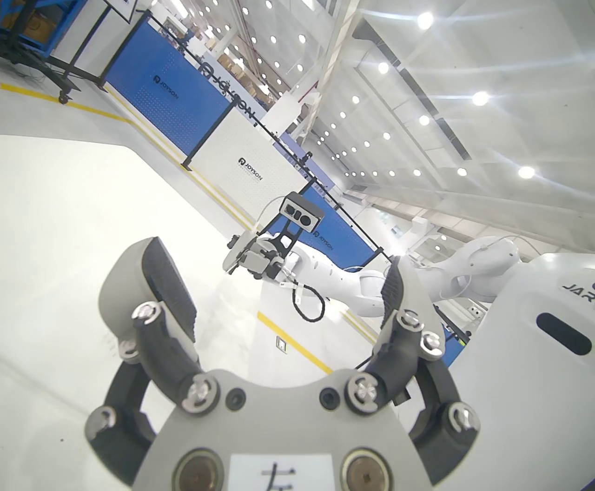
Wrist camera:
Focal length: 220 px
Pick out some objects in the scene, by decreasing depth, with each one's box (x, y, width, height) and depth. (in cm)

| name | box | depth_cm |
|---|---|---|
| round ceiling light | [518, 166, 18, 13] | 444.6 |
| round ceiling light | [472, 91, 18, 15] | 410.0 |
| round ceiling light | [417, 12, 17, 18] | 366.4 |
| blue partition panel | [267, 188, 107, 81] | 348.4 |
| white partition panel | [191, 111, 116, 113] | 313.5 |
| blue partition panel | [106, 23, 123, 131] | 275.0 |

